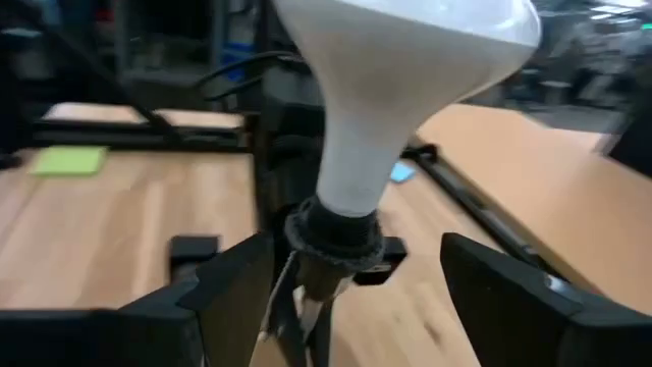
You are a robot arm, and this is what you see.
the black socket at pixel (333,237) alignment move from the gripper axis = 0.7 centimeters left; 3.1 centimeters down
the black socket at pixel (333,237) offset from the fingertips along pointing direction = 5.6 centimeters
